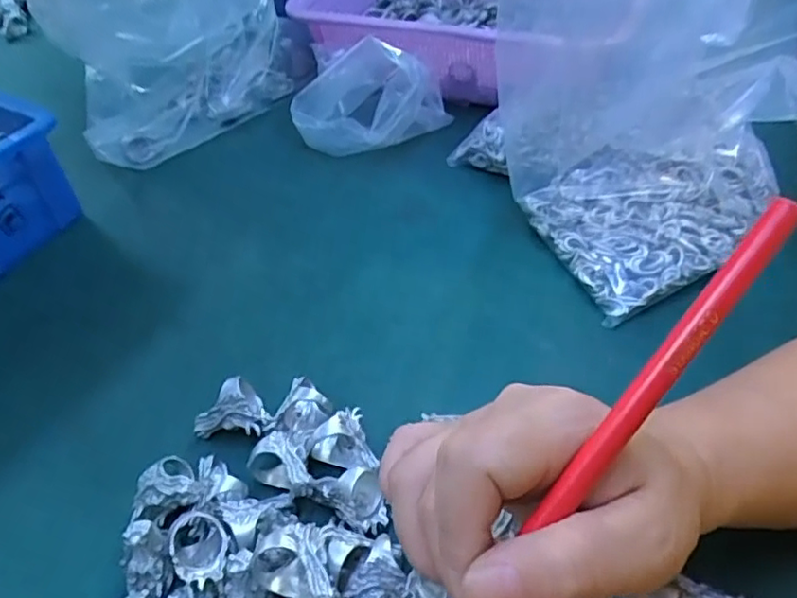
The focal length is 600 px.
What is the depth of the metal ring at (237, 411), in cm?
33.0
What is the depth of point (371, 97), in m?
0.460
